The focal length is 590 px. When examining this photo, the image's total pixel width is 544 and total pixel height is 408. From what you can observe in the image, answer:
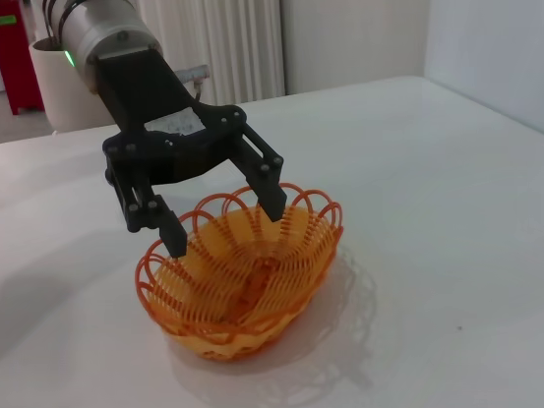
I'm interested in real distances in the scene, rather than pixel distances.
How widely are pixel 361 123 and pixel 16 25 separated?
2810 millimetres

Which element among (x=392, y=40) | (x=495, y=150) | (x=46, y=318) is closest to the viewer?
(x=46, y=318)

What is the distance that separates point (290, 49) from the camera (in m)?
1.828

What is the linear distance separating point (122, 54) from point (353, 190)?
254 millimetres

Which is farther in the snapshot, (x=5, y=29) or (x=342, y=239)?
(x=5, y=29)

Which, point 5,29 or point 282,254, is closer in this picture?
point 282,254

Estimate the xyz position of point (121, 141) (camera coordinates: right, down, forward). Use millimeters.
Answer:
(-88, -37, 349)

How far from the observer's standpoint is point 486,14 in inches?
27.31

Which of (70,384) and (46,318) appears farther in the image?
(46,318)

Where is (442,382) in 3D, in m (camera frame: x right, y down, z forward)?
(0.096, 0.101, 0.338)

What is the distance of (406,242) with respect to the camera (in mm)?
471

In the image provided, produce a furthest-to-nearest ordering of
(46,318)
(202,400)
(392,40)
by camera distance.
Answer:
1. (392,40)
2. (46,318)
3. (202,400)

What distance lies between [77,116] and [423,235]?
1.924 meters

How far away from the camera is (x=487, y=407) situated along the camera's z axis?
32.1 cm

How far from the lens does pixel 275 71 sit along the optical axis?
6.368ft

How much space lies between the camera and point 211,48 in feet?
6.052

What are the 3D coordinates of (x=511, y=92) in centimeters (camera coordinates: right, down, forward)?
(26.7, -12.4, 67.8)

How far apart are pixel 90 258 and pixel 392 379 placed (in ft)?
0.871

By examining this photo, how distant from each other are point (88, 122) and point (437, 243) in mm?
1933

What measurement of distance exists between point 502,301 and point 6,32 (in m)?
3.157

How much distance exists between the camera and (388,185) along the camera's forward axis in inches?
22.10

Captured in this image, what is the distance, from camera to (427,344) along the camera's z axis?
0.367m

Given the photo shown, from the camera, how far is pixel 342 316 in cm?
39.6
